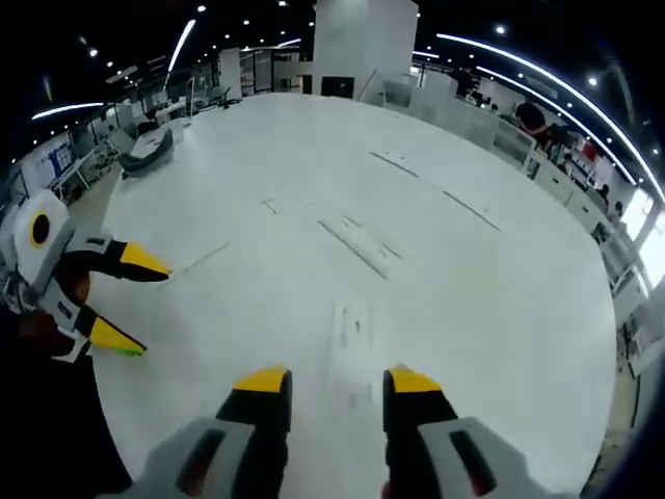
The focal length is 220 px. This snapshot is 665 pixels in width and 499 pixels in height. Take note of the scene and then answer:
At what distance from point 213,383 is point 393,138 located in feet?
1.997

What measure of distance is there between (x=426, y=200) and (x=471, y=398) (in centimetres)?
27.2

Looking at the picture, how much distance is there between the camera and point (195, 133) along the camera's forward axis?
1.837 feet

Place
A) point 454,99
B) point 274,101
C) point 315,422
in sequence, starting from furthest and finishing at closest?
1. point 274,101
2. point 454,99
3. point 315,422

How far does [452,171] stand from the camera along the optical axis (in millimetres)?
399

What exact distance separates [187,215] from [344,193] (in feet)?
0.744

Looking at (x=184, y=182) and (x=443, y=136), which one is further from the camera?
(x=443, y=136)

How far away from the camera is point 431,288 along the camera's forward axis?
20.0 centimetres

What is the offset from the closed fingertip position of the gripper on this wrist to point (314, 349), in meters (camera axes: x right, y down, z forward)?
(-0.026, 0.010, 0.031)

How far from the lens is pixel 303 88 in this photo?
257.7 cm

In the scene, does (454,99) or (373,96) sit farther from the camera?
(373,96)

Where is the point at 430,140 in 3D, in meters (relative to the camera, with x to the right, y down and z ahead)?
(0.290, -0.368, 0.537)

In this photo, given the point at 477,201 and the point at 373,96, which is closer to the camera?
the point at 477,201

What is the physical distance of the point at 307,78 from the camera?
241.2 cm

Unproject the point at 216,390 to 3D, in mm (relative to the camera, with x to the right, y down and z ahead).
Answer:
(-89, 96, 129)

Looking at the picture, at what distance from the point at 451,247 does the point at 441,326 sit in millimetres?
110

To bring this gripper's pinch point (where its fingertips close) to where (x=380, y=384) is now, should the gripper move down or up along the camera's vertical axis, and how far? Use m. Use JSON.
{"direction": "down", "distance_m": 0.034}

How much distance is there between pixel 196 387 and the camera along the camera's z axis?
5.00 inches

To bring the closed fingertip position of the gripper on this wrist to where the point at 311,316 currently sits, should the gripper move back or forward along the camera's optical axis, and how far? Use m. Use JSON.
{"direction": "forward", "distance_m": 0.049}

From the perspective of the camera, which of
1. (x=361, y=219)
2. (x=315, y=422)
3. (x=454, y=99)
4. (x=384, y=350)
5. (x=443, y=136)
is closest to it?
(x=315, y=422)

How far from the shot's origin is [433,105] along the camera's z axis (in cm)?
79.3

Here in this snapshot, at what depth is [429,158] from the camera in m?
0.428

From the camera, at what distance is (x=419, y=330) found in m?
0.172

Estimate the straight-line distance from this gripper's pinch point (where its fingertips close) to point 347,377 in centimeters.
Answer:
3.4

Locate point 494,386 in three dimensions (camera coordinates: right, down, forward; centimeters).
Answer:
(14.3, 10.9, 13.4)

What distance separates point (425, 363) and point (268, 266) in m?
0.166

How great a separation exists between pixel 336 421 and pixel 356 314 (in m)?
0.089
